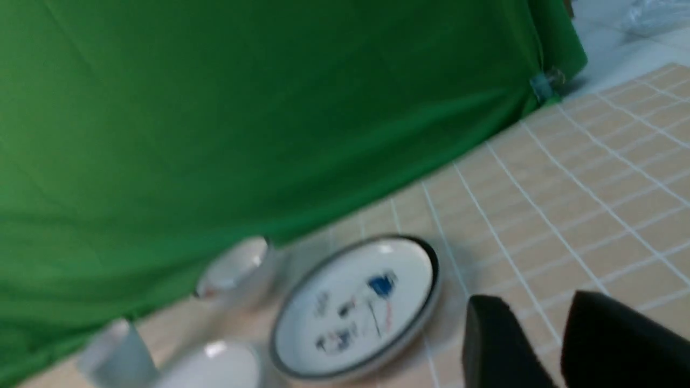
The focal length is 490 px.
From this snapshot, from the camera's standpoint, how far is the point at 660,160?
480 mm

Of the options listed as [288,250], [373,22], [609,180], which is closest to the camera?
[609,180]

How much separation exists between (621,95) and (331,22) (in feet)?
1.24

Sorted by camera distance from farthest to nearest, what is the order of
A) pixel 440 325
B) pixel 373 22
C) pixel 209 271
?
1. pixel 209 271
2. pixel 373 22
3. pixel 440 325

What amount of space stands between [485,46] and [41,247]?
27.94 inches

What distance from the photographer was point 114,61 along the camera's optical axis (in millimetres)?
622

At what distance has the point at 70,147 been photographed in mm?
678

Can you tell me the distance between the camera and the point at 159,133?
0.67m

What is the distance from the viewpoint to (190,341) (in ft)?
2.09

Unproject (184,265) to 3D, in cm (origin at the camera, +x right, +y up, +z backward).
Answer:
(-25.9, -9.5, -74.7)

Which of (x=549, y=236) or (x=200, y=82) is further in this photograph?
(x=200, y=82)

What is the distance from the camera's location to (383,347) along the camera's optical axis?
1.377 ft

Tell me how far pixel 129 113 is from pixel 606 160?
58.8 centimetres

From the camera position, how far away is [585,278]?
39.8 cm

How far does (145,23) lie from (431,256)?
44.5 centimetres

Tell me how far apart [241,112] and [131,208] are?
0.23m

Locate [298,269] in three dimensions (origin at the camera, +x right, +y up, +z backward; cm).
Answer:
(-7.6, -9.0, -66.1)

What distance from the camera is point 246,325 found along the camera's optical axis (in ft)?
1.98

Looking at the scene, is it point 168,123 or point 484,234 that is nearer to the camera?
point 484,234

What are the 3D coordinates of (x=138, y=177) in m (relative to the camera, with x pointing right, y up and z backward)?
(-0.307, 0.036, -0.696)

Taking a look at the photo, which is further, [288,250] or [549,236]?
[288,250]

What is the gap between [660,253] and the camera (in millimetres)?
382

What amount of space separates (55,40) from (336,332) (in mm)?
500
